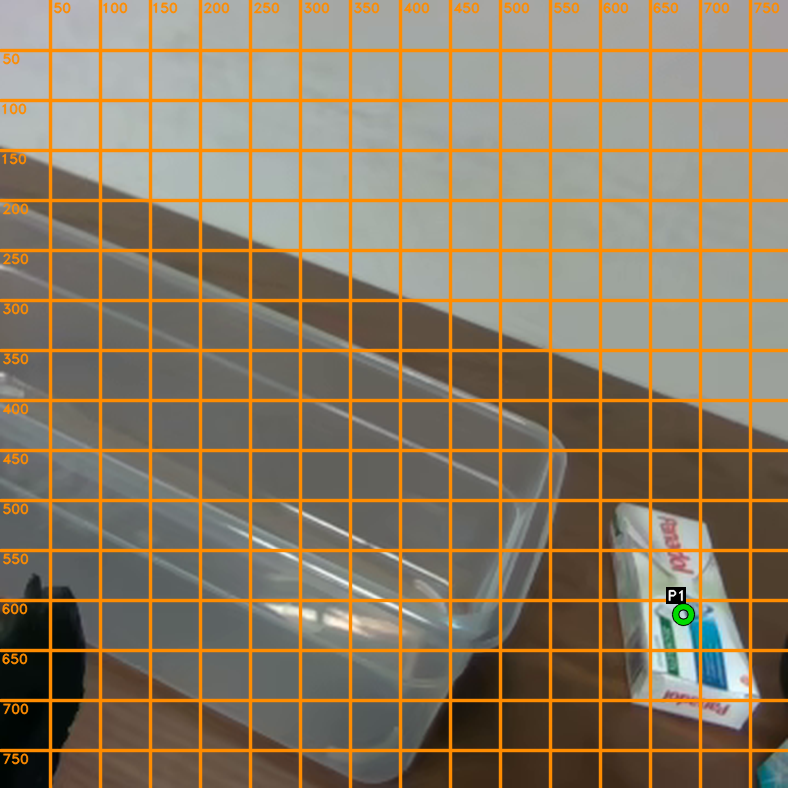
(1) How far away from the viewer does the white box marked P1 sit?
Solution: 0.334 m
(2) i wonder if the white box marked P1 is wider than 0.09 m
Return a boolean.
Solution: false
